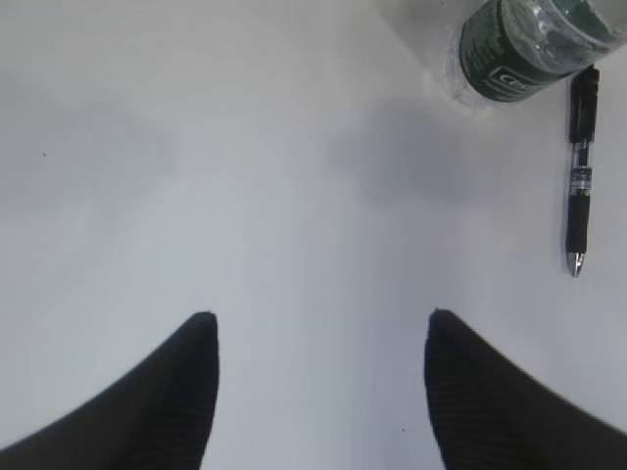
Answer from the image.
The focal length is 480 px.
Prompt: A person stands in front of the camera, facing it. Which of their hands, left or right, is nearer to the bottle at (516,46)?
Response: Left.

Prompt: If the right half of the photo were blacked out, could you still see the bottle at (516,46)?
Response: No.

